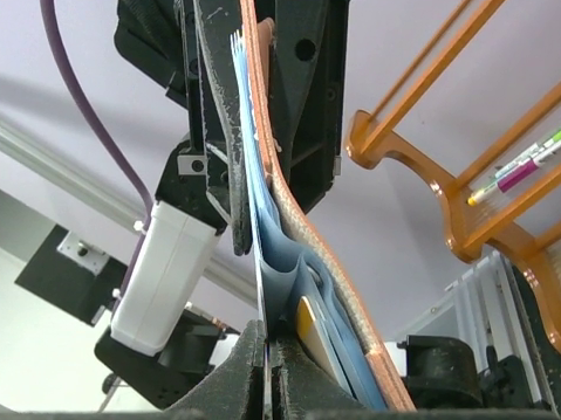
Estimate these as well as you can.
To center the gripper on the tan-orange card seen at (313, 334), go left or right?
right
